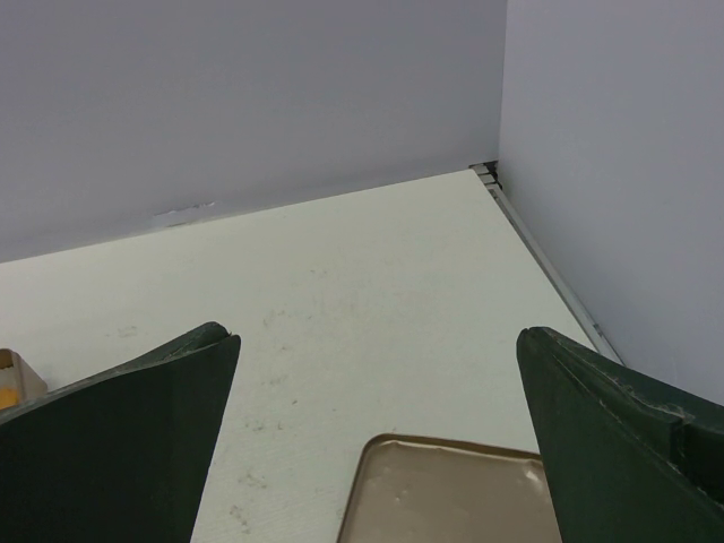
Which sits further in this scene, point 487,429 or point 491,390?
point 491,390

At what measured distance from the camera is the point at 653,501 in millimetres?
76

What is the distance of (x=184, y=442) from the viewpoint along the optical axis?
0.379ft

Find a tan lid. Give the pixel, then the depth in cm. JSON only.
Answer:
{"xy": [451, 487], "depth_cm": 40.9}

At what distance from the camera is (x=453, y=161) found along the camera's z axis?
2.620 feet

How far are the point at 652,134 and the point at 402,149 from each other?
400mm

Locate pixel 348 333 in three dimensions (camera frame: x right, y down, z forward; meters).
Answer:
(-0.014, 0.069, 0.553)

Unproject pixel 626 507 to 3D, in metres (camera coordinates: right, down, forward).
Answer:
(0.047, 0.042, 0.084)

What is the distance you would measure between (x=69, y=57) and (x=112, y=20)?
2.90 inches

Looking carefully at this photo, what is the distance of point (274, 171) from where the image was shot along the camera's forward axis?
76.3 centimetres

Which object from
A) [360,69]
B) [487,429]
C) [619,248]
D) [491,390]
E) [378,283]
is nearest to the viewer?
[487,429]

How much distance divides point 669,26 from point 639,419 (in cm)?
43.1

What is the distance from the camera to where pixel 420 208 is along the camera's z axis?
71.1cm

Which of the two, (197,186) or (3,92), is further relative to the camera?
(197,186)

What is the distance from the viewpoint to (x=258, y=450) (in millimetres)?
460

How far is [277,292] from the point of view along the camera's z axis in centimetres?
61.8

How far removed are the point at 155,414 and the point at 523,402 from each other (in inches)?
16.42

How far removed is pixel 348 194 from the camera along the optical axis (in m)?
0.806
